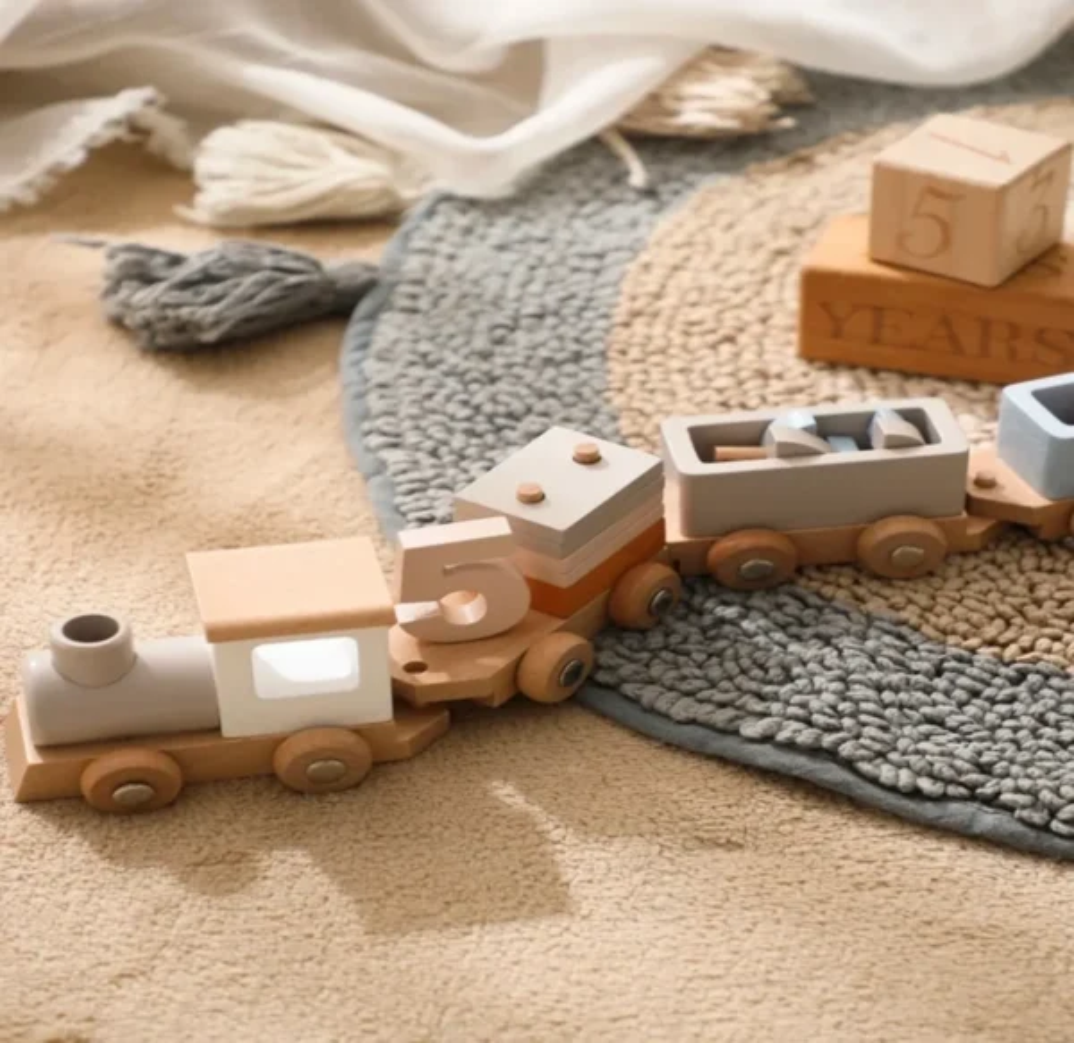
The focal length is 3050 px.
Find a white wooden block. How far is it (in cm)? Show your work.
Pixel: (562, 491)
Edge pixels: (455, 508), (661, 473)
Span in pixels = √((661 - 455)² + (508 - 473)²) = 209 px
True span ≈ 5.6 cm
Distance from the camera = focal length · true span / span in pixels = 3050 · 5.6 / 209 = 81.7 cm
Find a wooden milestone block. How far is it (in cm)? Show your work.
Pixel: (969, 199)
Edge pixels: (872, 215), (1069, 183)
Span in pixels = √((1069 - 872)² + (215 - 183)²) = 200 px
True span ≈ 6.0 cm
Distance from the camera = focal length · true span / span in pixels = 3050 · 6.0 / 200 = 91.5 cm
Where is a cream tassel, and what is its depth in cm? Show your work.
Pixel: (296, 176)
Edge pixels: (194, 176), (426, 179)
Span in pixels = √((426 - 194)² + (179 - 176)²) = 232 px
True span ≈ 8.0 cm
Distance from the camera = focal length · true span / span in pixels = 3050 · 8.0 / 232 = 105.2 cm
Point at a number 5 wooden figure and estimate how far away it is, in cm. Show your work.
Pixel: (459, 582)
Edge pixels: (392, 591), (519, 573)
Span in pixels = √((519 - 392)² + (591 - 573)²) = 128 px
True span ≈ 3.3 cm
Distance from the camera = focal length · true span / span in pixels = 3050 · 3.3 / 128 = 78.6 cm
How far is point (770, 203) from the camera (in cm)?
103.3
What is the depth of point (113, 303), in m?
0.983
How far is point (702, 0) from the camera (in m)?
1.051
